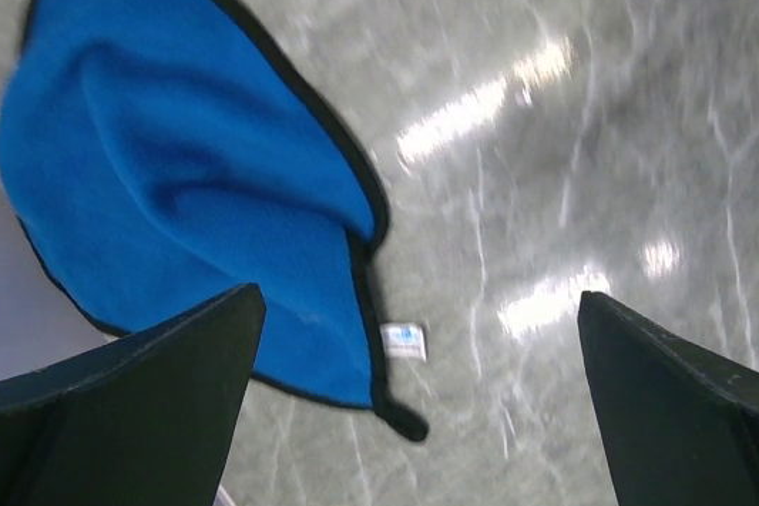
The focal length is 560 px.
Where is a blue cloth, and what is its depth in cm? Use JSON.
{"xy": [175, 167], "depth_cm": 29.8}
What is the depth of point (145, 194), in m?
0.290
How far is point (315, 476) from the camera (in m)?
0.381
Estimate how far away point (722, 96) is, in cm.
24.9
